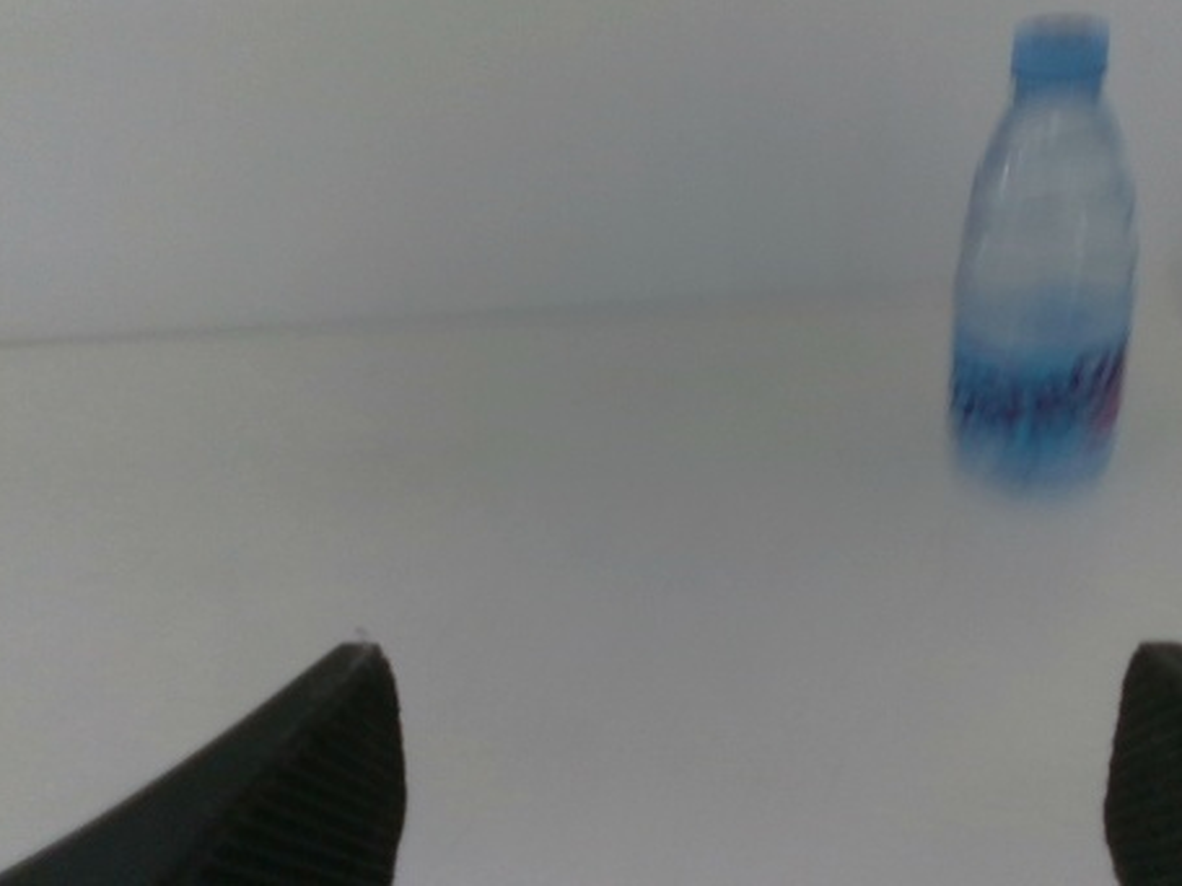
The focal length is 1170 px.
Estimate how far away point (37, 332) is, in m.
0.671
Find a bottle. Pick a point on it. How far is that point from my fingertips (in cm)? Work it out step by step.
Where the fingertips would meet: at (759, 730), depth ≈ 11.9 cm
Bottle: at (1048, 252), depth ≈ 40.9 cm
Ahead = object depth − fingertip depth = 40.9 − 11.9 = 29.0 cm
Right of the fingertips ≈ 11.6 cm
Down from the fingertips ≈ -8.9 cm
Distance = √(ahead² + right² + down²) = √(29.0² + 11.6² + (-8.9)²) = 32.5 cm
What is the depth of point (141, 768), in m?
0.363
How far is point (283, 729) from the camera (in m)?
0.094
